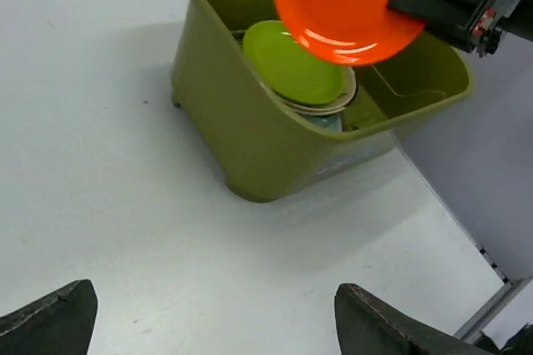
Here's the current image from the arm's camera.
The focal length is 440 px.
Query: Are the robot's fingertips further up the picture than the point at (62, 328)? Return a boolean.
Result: true
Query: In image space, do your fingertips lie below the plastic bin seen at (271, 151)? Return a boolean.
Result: true
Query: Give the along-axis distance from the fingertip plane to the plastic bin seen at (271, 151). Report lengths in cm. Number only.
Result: 29.7
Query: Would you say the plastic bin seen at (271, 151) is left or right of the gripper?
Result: right
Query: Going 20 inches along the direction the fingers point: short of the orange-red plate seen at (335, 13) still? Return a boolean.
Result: false
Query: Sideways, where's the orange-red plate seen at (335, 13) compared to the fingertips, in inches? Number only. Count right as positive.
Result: +3.9
